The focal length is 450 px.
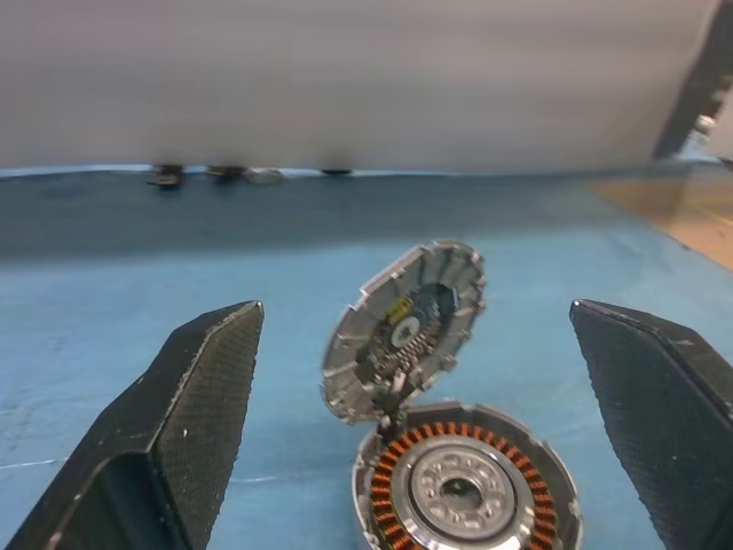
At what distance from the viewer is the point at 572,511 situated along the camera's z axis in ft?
0.59

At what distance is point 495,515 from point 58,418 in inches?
9.37

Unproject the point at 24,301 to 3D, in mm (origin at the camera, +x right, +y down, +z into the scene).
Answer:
(-272, 18, 350)

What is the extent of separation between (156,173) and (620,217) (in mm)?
621

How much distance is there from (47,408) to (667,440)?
30.3cm

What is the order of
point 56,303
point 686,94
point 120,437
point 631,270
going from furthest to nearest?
point 686,94 > point 631,270 > point 56,303 > point 120,437

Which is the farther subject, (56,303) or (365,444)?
(56,303)

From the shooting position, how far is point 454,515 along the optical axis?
0.18 metres

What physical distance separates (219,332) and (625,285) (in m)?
0.42

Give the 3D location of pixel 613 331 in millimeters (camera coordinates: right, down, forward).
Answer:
(46, 10, 84)

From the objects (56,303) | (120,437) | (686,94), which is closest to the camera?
(120,437)

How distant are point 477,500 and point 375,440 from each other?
2.00 inches

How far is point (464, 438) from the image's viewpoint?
21.4cm

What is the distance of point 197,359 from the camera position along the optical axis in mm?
72

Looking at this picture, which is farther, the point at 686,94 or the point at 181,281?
the point at 686,94

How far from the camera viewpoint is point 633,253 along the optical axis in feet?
1.54

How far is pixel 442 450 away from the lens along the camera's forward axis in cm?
20.6

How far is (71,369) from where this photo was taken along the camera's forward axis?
0.936 ft

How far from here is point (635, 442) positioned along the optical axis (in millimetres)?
80

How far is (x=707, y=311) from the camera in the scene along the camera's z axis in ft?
1.24

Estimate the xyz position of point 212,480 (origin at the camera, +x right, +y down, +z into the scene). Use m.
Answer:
(-0.026, 0.034, 0.076)

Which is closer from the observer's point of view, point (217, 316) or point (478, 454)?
point (217, 316)

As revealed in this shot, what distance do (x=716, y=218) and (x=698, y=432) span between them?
64.7 centimetres
